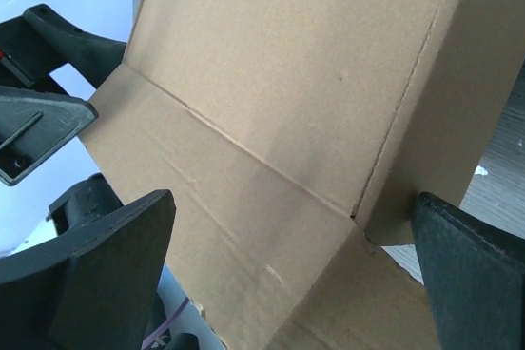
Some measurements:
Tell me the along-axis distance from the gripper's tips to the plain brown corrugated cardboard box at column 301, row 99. About 3.1 centimetres.
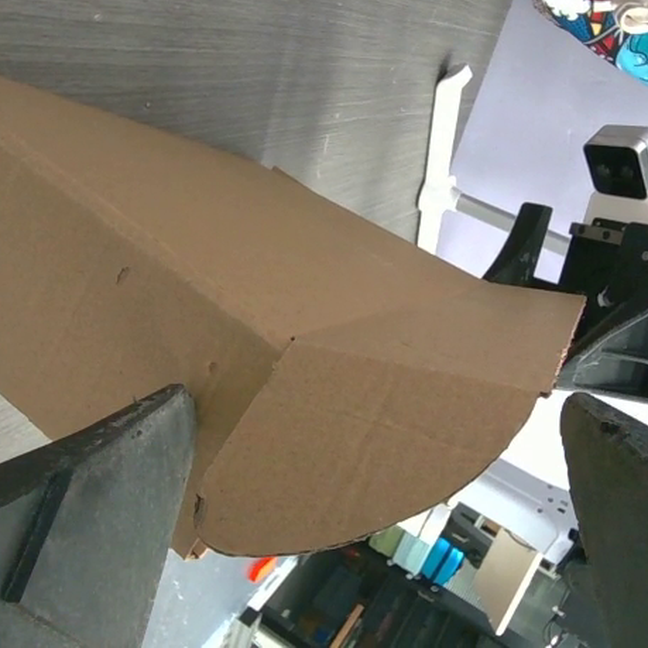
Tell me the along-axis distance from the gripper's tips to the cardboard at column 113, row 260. About 2.6 centimetres.
